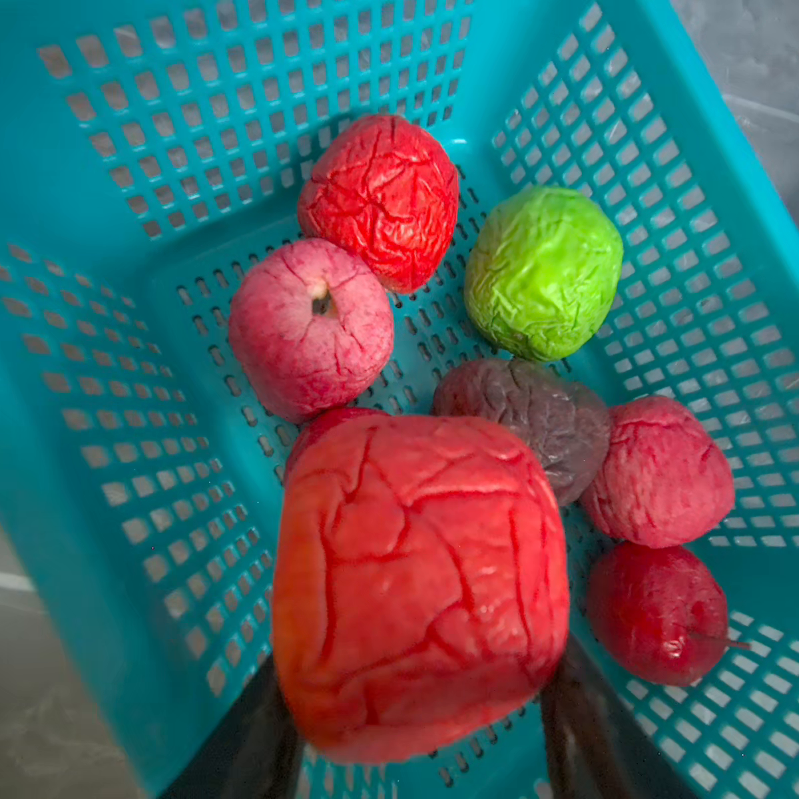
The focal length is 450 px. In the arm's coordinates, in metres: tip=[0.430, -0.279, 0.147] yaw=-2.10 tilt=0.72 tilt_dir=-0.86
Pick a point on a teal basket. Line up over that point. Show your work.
Teal basket: pixel (12, 416)
Spot straight below the gripper: (431, 645)
Gap right in the image: about -0.090 m
Gap up in the image: about 0.046 m
Image right, in the arm's axes = (cos(yaw), sin(yaw)) = (cos(-2.10), sin(-2.10)) = (-0.505, -0.863)
Image up, in the arm's axes = (-sin(yaw), cos(yaw)) = (0.863, -0.505)
Move = gap right * image right + gap up * image up = -0.090 * (-0.505, -0.863) + 0.046 * (0.863, -0.505) = (0.085, 0.054) m
Target = tip + move = (0.430, -0.279) + (0.085, 0.054) = (0.515, -0.225) m
Length of the move = sqrt(0.085^2 + 0.054^2) = 0.101 m
Already lined up (within 0.02 m)? 0.101 >= 0.02, so no
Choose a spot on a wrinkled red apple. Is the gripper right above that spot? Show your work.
Wrinkled red apple: pixel (420, 582)
Spot straight below the gripper: (431, 645)
Gap right in the image: about -0.010 m
Gap up in the image: about 0.017 m
Image right, in the arm's axes = (cos(yaw), sin(yaw)) = (cos(-2.10), sin(-2.10)) = (-0.505, -0.863)
Image up, in the arm's axes = (-sin(yaw), cos(yaw)) = (0.863, -0.505)
Move = gap right * image right + gap up * image up = -0.010 * (-0.505, -0.863) + 0.017 * (0.863, -0.505) = (0.020, 0.000) m
Target = tip + move = (0.430, -0.279) + (0.020, 0.000) = (0.450, -0.279) m
Length of the move = sqrt(0.020^2 + 0.000^2) = 0.02000 m
Lined up (within 0.02 m)? 0.02000 >= 0.02, so no
